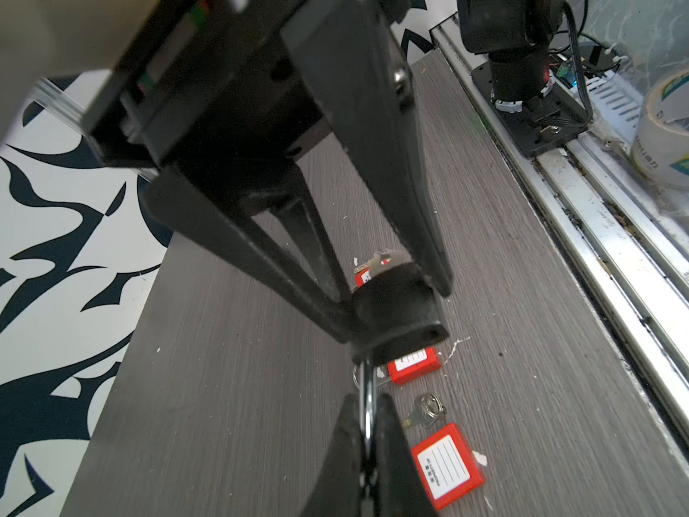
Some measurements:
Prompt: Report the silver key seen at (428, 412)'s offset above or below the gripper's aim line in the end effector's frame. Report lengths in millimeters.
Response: Down: 145 mm.

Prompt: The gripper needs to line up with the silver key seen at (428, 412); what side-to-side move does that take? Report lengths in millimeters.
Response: Right: 56 mm.

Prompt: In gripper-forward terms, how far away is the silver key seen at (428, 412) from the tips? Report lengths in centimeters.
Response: About 10.2 cm.

